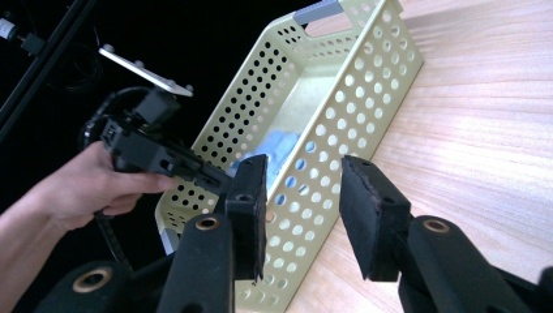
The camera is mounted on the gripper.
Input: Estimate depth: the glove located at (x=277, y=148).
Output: Roughly 36.5 centimeters from the viewpoint.
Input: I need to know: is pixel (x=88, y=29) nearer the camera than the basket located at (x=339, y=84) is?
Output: no
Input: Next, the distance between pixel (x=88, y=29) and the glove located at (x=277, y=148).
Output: ~73.8 centimeters
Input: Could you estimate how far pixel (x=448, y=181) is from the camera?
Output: Roughly 19.7 centimeters from the viewpoint.
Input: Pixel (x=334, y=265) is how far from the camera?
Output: Its depth is about 23.1 centimeters.
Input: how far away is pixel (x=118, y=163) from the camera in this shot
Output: 29.4 centimeters.
